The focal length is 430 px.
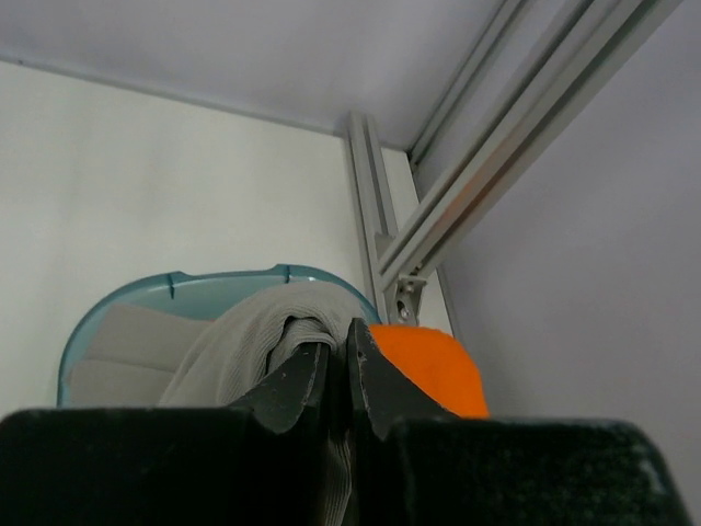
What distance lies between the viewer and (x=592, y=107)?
419 millimetres

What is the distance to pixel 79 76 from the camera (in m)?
0.571

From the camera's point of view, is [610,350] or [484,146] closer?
[484,146]

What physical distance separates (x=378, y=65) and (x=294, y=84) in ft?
0.409

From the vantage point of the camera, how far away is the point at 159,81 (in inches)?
23.30

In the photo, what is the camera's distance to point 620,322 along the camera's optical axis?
0.372 meters

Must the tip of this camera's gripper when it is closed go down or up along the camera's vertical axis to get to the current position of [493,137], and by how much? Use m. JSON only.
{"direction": "up", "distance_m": 0.117}

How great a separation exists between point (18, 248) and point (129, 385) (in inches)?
9.68

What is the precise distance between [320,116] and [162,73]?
0.230 metres

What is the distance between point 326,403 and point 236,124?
0.572 meters

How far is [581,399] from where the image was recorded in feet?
1.318

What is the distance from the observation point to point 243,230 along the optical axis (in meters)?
0.504

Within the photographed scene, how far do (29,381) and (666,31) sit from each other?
60.0 centimetres

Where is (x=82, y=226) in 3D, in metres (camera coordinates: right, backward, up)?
(-0.273, -0.433, 0.041)

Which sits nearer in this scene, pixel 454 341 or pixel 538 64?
pixel 538 64

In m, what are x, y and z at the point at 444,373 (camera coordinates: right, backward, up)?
(0.074, -0.336, -0.083)

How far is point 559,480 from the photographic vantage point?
3.1 centimetres

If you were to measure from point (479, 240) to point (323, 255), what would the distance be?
209 millimetres

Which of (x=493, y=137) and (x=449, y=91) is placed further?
(x=449, y=91)

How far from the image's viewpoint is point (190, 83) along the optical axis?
1.970ft

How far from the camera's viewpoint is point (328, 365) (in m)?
0.106

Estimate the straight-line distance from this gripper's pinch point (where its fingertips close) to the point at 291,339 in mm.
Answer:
26

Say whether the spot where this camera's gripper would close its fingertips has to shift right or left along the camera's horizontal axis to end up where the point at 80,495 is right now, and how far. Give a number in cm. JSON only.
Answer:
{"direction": "left", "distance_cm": 1.6}

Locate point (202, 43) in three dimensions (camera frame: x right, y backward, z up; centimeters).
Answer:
(-19.4, -55.6, 29.2)

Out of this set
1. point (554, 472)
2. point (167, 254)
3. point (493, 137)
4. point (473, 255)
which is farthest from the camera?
point (473, 255)

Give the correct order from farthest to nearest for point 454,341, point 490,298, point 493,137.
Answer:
point 490,298 > point 454,341 > point 493,137

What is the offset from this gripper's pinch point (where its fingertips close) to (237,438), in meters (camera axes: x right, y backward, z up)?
(-0.005, 0.115, 0.006)
